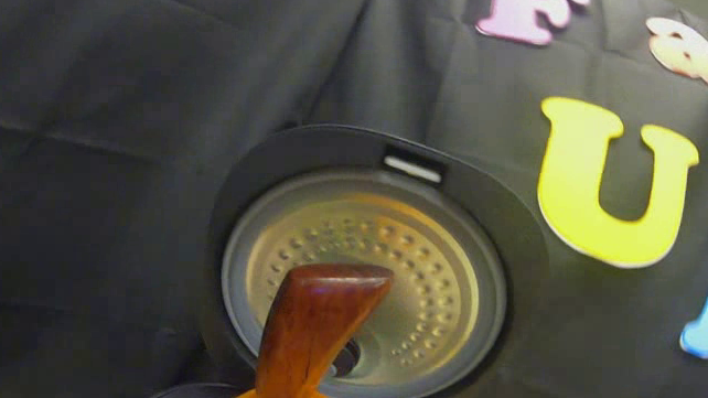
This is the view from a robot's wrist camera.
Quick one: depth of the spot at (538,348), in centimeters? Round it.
55cm
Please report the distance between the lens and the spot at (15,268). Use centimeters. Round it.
40cm
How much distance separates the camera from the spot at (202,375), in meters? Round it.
0.73m
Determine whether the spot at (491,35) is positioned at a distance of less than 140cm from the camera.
yes
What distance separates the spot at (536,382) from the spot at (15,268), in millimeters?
1001mm
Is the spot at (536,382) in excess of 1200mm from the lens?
no
